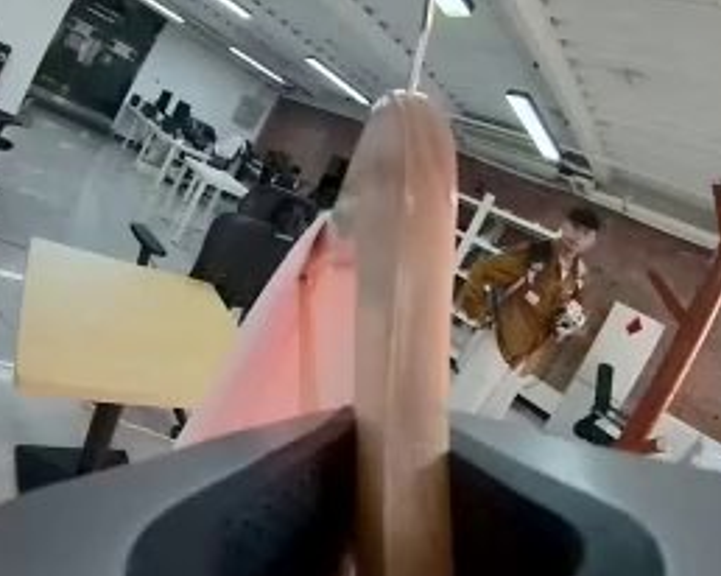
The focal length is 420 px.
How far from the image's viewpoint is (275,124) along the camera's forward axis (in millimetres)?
6149

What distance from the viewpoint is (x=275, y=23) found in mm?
4655

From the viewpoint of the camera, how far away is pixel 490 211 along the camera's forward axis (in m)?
4.96

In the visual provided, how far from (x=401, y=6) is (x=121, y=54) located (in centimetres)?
392.7

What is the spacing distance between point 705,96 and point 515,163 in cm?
283.4

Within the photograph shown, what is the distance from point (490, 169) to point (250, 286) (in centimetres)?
447.9

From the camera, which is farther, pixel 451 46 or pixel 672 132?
pixel 451 46

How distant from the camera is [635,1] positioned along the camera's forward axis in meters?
1.72

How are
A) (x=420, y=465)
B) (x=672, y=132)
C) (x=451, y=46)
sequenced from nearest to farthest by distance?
1. (x=420, y=465)
2. (x=672, y=132)
3. (x=451, y=46)

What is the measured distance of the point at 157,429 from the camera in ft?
6.05

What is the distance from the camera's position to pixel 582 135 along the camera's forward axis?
3.56 meters

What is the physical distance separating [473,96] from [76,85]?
5.17 meters

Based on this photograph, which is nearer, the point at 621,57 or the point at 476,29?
the point at 621,57

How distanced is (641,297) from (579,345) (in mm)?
870

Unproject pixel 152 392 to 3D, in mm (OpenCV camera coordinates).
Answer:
(-439, 232, 866)

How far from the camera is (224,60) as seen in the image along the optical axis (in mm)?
5229

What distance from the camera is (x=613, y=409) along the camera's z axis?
11.670ft

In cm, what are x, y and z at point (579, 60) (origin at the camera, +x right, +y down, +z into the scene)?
(164.7, -166.0, 262.9)

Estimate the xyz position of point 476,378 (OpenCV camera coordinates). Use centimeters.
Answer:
(62.3, 50.6, 227.9)

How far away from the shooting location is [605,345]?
3838mm

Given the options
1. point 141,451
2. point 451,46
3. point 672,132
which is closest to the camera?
point 141,451

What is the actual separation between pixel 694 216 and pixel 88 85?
7.67 metres

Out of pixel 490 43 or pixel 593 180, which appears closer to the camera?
pixel 490 43
